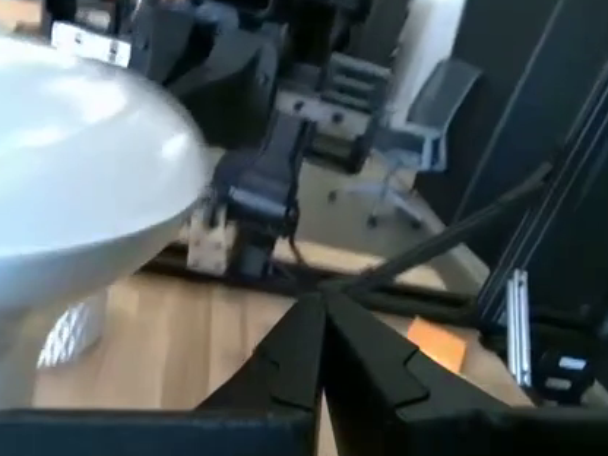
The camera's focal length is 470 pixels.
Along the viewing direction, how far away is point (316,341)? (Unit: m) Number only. 0.077
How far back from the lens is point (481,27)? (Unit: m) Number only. 3.159
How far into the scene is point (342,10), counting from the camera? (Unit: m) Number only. 0.243
